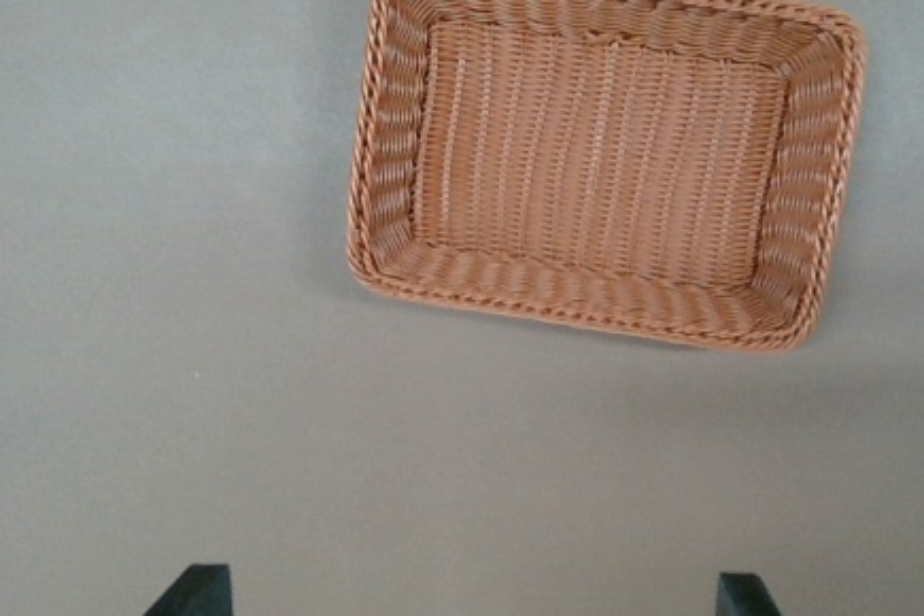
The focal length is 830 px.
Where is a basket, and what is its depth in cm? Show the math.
Position in the image: (597, 147)
Endpoints: (361, 110), (843, 186)
Apparent size = √((843 - 361)² + (186 - 110)²) = 488 px
Actual size ≈ 30.6 cm
Depth = focal length · actual size / apparent size = 830 · 30.6 / 488 = 52.0 cm
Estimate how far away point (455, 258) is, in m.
0.57
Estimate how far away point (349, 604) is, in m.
0.62
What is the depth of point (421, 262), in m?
0.56
